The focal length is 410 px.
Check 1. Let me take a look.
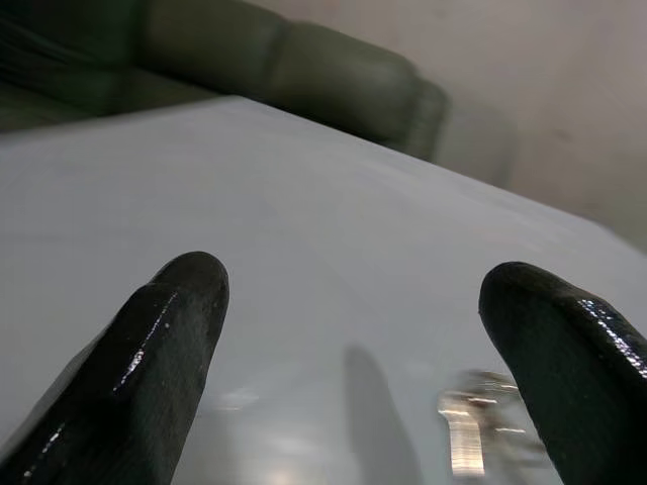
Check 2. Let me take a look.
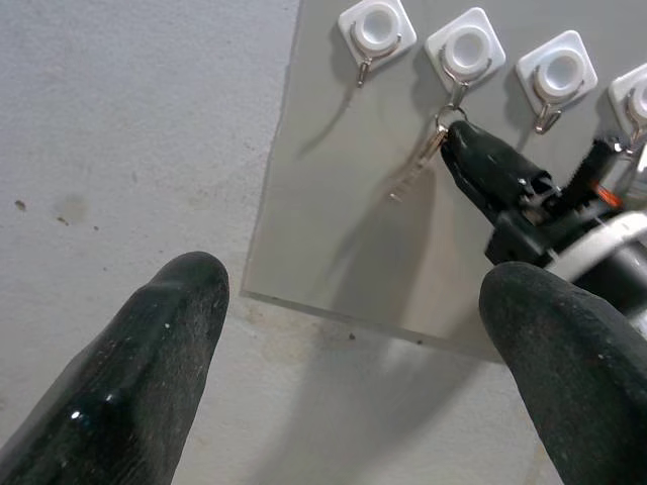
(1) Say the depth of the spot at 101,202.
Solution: That's 30.7 cm.
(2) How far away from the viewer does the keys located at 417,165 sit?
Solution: Approximately 28.2 cm.
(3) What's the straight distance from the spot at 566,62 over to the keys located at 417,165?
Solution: Roughly 11.0 cm.
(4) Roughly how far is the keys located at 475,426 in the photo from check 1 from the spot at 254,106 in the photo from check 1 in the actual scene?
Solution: Looks like 65.2 cm.
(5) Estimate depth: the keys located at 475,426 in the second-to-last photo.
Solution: Close to 16.7 cm.
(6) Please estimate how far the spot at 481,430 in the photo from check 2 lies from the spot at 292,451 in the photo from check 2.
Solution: Looks like 15.7 cm.
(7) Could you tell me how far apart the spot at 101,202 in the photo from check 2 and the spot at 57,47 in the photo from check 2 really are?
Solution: Estimated: 10.9 cm.
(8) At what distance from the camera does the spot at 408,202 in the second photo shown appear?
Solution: 28.9 cm or so.
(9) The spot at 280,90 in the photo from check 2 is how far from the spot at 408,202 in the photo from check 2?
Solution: They're about 11.7 cm apart.
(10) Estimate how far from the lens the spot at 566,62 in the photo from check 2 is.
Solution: 25.6 cm.
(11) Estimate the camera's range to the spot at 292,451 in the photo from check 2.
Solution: Around 34.5 cm.
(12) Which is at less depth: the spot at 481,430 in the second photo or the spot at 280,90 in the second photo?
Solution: The spot at 280,90 in the second photo is in front.
